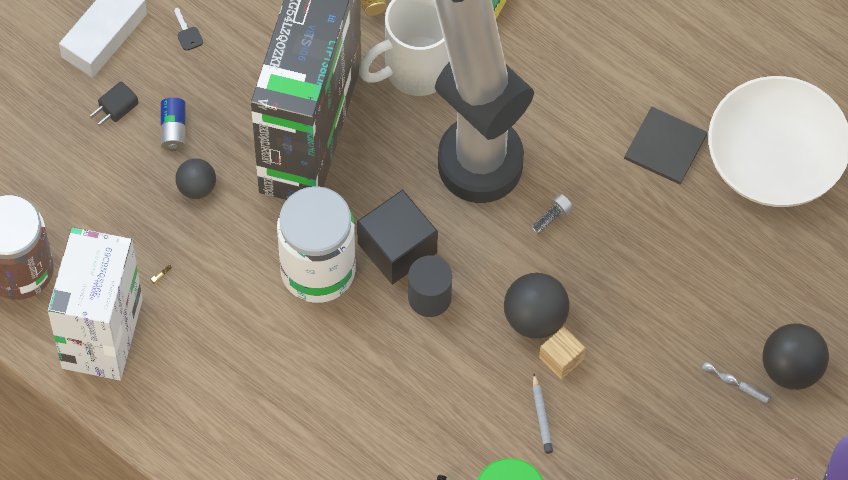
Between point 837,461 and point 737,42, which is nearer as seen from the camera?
point 837,461

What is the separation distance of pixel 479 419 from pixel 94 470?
0.829 metres

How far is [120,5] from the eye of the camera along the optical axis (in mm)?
3534

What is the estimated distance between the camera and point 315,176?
3.408 meters

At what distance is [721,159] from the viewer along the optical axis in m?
3.484

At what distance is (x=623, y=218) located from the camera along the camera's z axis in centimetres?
347.6

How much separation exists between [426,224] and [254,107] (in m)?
0.232

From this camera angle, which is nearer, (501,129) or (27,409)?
(501,129)

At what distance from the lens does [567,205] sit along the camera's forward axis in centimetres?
345.9

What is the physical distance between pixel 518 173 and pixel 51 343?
509 mm

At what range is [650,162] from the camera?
3.494m

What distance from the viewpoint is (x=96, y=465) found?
160.40 inches

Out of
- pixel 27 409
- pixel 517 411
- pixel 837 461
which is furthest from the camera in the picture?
pixel 27 409

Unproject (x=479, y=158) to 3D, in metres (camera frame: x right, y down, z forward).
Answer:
(0.057, -0.083, 3.423)

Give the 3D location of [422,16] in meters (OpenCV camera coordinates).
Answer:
(-0.002, -0.234, 3.514)

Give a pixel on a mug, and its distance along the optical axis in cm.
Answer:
(409, 48), 343.5 cm

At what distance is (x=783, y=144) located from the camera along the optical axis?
3.508m

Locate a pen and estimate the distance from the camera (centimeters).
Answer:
[542,416], 337.8 centimeters

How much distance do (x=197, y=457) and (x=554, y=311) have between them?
38.7 centimetres
